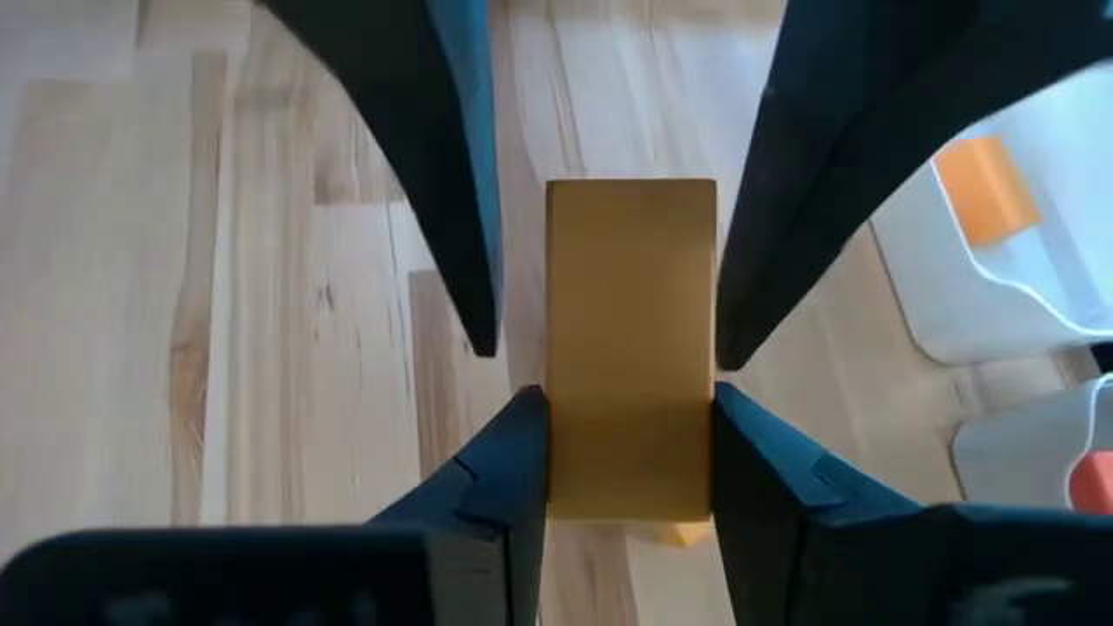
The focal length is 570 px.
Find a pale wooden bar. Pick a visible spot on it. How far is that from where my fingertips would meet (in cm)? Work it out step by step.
Where the fingertips would meet: at (622, 411), depth ≈ 10.9 cm
Pale wooden bar: at (630, 331), depth ≈ 9.6 cm
Forward = object depth - fingertip depth = 9.6 - 10.9 = -1.3 cm
Right of the fingertips ≈ 0.0 cm
Down from the fingertips ≈ -1.6 cm
Straight-line distance = sqrt(forward^2 + right^2 + down^2) = sqrt((-1.3)^2 + 0.0^2 + (-1.6)^2) = 2.1 cm
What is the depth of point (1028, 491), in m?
0.27
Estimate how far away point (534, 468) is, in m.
0.08
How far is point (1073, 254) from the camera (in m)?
0.38
